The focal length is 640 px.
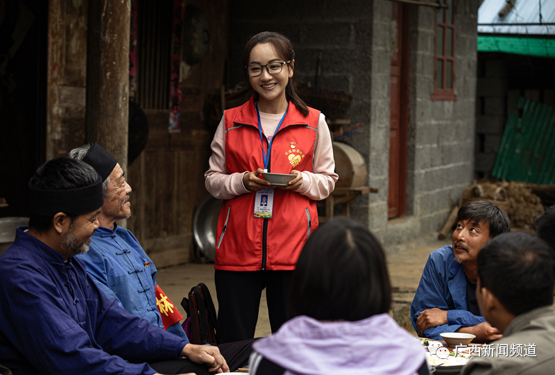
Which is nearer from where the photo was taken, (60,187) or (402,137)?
(60,187)

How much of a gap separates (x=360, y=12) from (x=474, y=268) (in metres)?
4.56

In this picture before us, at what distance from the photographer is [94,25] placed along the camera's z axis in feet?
12.9

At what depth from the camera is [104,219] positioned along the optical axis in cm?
269

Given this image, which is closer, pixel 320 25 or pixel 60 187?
pixel 60 187

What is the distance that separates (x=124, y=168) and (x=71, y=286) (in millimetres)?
1886

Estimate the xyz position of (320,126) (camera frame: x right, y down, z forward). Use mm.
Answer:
(212, -305, 3193)

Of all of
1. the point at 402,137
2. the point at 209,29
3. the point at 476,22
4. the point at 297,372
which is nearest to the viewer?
the point at 297,372

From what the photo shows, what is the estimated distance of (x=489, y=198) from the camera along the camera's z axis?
31.0 feet

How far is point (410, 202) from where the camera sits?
830 centimetres

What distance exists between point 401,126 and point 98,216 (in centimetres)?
614

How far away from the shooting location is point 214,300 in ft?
18.4

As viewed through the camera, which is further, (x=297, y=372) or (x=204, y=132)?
(x=204, y=132)

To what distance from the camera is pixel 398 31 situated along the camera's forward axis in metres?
8.00

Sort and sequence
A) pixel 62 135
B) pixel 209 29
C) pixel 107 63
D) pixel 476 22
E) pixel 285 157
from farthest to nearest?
pixel 476 22
pixel 209 29
pixel 62 135
pixel 107 63
pixel 285 157

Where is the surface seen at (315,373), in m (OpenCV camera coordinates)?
(0.08, 0.38, 1.32)

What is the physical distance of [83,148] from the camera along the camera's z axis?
2.63 meters

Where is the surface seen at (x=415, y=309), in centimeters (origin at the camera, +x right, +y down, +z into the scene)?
(63, 56, 296)

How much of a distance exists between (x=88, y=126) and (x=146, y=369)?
214cm

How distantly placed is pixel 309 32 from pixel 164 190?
7.59 feet

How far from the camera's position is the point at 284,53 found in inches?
121

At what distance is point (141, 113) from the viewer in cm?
589

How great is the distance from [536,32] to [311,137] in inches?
370
